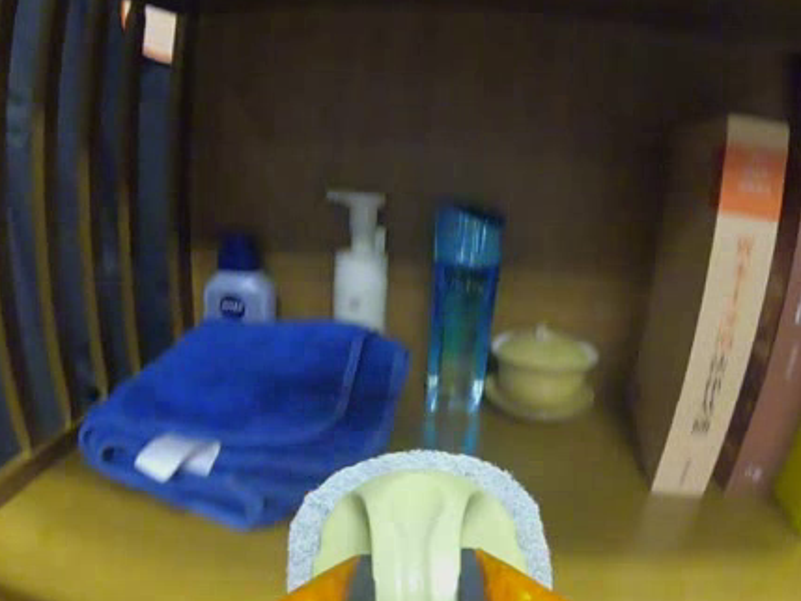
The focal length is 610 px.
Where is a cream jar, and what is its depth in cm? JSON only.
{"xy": [544, 368], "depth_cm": 45.7}
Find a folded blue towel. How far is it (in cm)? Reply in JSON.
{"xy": [245, 409], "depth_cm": 35.3}
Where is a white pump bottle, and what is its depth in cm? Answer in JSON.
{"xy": [359, 264], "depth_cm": 50.1}
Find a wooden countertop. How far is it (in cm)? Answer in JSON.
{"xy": [674, 587], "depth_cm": 28.8}
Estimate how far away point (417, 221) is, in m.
0.527
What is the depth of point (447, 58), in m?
0.478
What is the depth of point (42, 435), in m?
0.357
